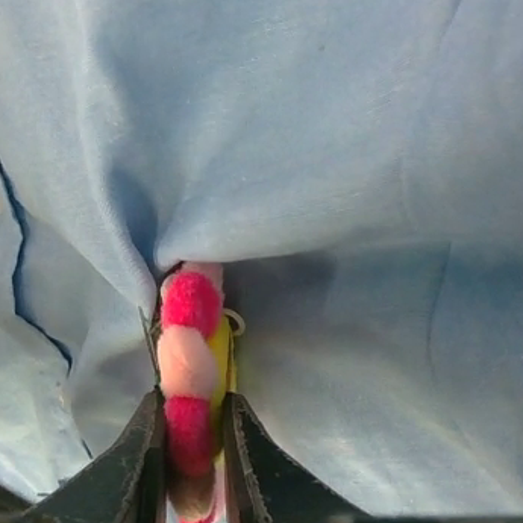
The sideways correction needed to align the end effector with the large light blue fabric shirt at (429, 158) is 38 mm right.
